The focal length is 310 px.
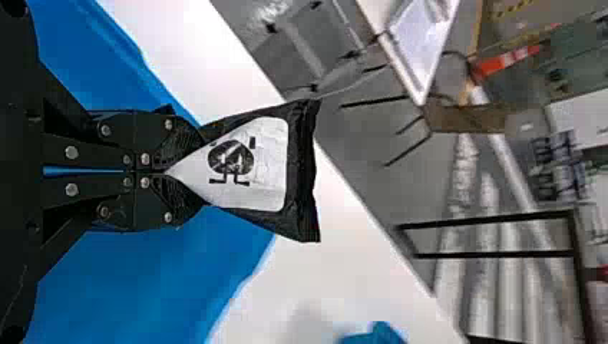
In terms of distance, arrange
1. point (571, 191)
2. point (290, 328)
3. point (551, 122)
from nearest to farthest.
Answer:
point (290, 328) < point (571, 191) < point (551, 122)

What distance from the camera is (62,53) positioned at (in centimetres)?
26.7

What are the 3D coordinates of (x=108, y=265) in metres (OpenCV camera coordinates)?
(-0.173, 0.084, 0.272)

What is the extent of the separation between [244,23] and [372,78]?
1118 mm

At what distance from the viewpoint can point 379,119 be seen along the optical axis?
7.429ft

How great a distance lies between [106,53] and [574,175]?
874.3 centimetres

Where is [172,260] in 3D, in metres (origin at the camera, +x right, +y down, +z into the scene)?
(-0.133, 0.091, 0.313)

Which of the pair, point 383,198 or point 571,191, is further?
point 571,191

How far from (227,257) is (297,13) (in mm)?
987

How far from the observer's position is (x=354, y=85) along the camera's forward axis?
208.0 cm

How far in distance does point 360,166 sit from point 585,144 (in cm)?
911.1

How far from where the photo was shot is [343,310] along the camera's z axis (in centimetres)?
47.6

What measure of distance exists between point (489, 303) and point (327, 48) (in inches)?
114.74

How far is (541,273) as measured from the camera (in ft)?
16.09

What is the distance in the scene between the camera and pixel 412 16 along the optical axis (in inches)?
42.84

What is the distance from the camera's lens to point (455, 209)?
9.611 ft

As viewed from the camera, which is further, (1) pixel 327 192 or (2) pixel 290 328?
(1) pixel 327 192

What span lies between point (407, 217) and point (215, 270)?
2.14m

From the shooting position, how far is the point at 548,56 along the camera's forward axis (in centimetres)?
873.5

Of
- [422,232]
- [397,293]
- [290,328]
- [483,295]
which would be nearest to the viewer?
[290,328]

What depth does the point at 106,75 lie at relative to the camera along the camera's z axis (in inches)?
10.58

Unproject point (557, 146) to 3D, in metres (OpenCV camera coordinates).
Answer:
(5.897, -0.560, 7.167)

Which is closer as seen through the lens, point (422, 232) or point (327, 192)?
point (327, 192)
